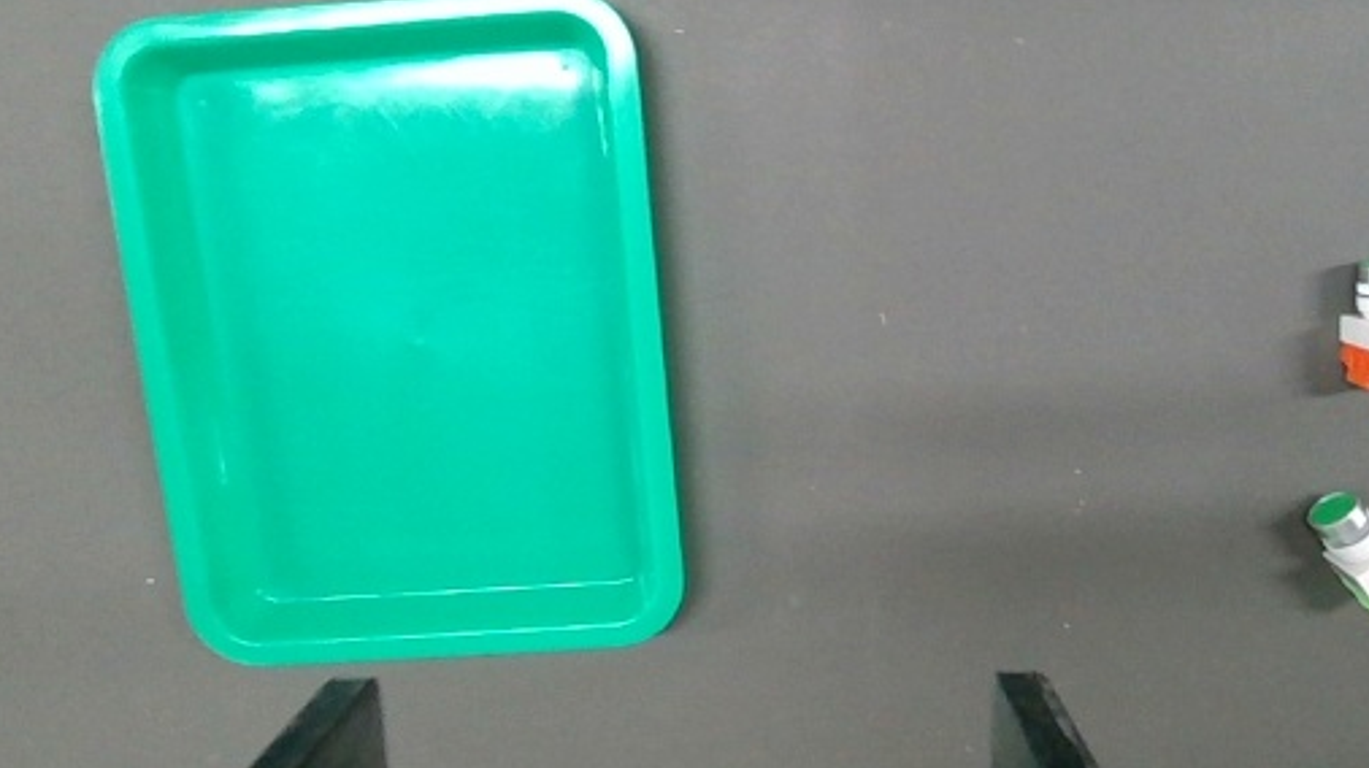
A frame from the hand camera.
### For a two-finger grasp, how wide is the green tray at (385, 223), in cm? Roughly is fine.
27 cm, roughly.

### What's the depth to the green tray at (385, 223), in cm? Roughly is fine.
Its depth is about 54 cm.

